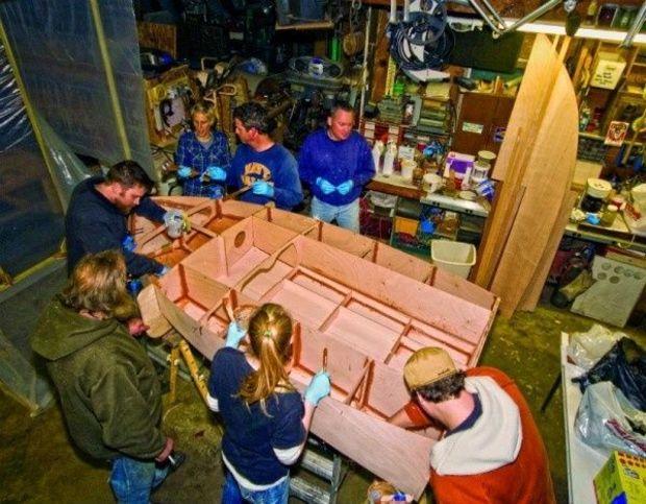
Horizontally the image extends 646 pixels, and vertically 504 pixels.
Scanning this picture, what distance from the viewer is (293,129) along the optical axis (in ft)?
23.1

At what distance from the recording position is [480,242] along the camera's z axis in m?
5.01

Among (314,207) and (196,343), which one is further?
(314,207)

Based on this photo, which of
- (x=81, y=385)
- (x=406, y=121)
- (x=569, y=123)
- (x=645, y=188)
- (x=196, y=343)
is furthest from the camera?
(x=406, y=121)

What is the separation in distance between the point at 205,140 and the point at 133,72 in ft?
3.44

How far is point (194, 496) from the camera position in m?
3.37

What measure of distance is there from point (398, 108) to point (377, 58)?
0.75 metres

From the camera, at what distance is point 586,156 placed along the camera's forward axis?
5.11 meters

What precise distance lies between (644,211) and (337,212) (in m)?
3.45

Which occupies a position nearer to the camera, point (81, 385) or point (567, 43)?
point (81, 385)

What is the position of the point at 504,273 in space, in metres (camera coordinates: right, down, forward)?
(2.14, 0.26, 4.88)

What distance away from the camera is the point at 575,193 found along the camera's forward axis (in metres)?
4.37

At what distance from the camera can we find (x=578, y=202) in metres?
4.97

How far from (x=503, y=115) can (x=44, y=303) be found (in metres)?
5.70

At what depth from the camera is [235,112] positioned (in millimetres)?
4215

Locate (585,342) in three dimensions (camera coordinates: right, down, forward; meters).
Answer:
(2.04, 0.71, 3.22)

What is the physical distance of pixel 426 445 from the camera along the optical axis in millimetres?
2332

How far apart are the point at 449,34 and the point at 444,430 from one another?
4.48 m

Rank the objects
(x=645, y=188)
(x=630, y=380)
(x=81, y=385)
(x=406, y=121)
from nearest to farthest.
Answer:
(x=81, y=385)
(x=630, y=380)
(x=645, y=188)
(x=406, y=121)

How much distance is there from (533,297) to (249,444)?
416cm

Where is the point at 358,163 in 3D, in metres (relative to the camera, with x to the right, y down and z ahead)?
(0.41, -1.01, 4.72)

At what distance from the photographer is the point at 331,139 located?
15.1 feet

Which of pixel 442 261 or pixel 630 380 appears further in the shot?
pixel 442 261
